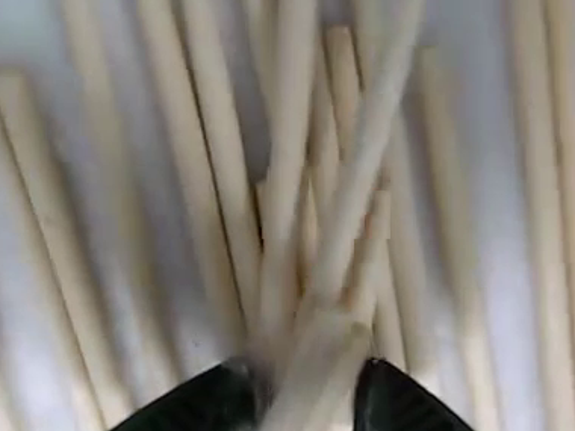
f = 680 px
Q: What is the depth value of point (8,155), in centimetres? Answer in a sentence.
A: The depth is 12.1 cm.
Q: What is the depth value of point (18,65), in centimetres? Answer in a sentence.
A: The depth is 11.8 cm.
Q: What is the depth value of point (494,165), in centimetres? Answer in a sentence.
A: The depth is 12.6 cm.
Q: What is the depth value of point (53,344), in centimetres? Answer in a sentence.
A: The depth is 13.0 cm.
